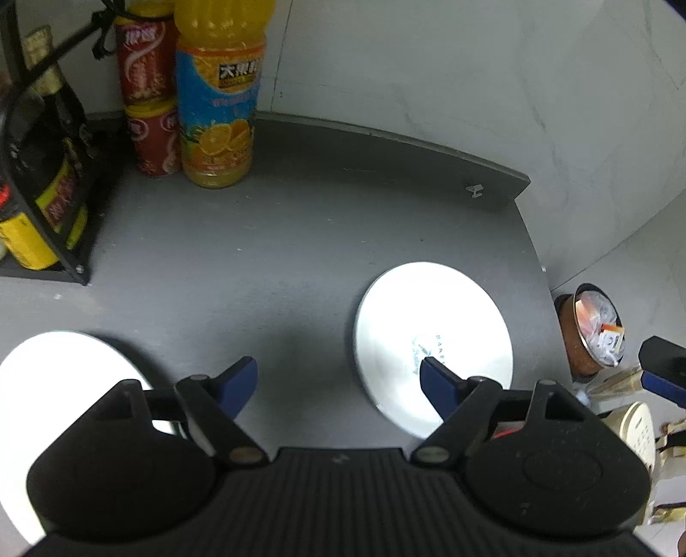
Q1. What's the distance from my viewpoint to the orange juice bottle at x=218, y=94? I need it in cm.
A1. Its depth is about 21.9 cm.

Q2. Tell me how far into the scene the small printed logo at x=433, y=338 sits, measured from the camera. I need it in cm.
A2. 30.7 cm from the camera.

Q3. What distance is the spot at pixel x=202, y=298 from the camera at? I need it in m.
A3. 0.271 m, roughly.

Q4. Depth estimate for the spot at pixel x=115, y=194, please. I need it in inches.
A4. Looks like 11.4 in.

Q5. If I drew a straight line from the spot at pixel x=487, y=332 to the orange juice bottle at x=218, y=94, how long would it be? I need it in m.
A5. About 0.343 m.

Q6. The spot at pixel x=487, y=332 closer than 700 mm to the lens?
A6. Yes.

